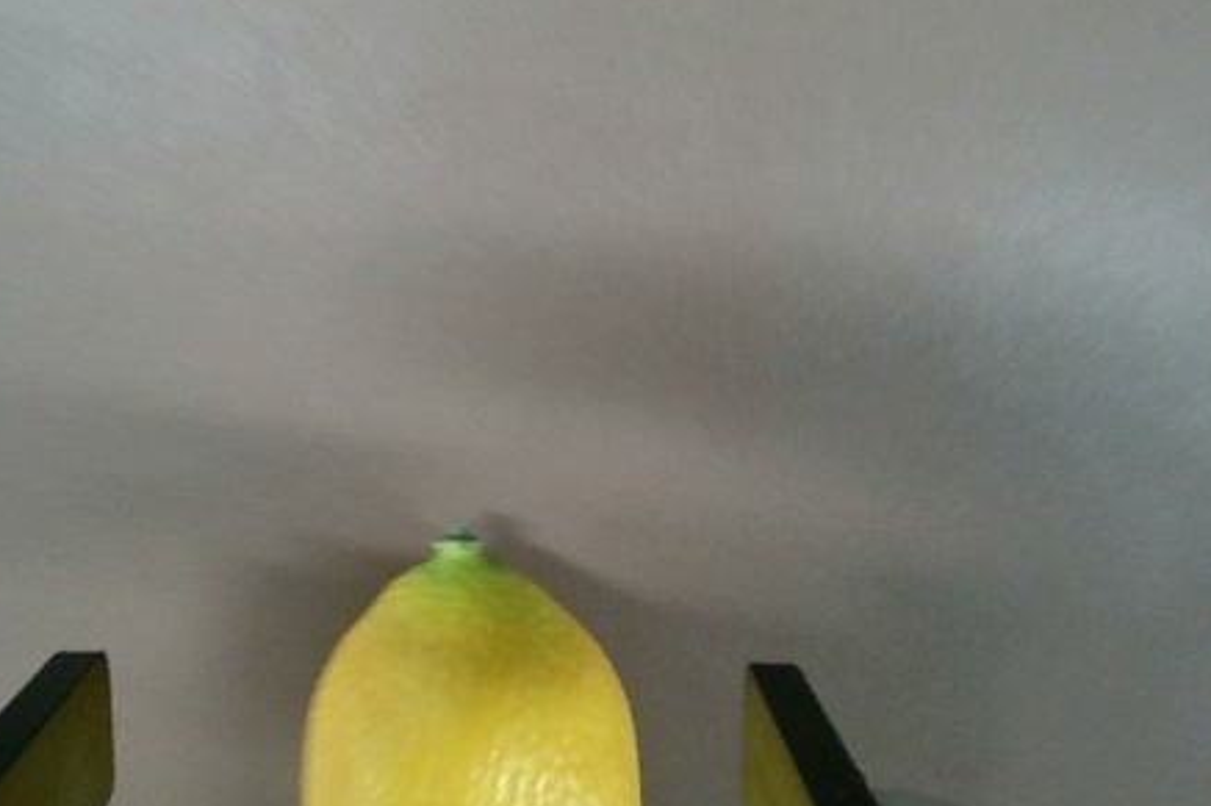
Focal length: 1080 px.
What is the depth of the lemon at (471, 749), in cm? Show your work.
Actual span ≈ 5.8 cm
Opposite edges: (303, 749), (638, 749)
Apparent span = 638 - 303 = 335 px
Depth = focal length × actual span / apparent span = 1080 × 5.8 / 335 = 18.7 cm
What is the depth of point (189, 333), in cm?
22.1
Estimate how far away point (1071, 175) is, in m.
0.21
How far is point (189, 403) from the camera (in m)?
0.22
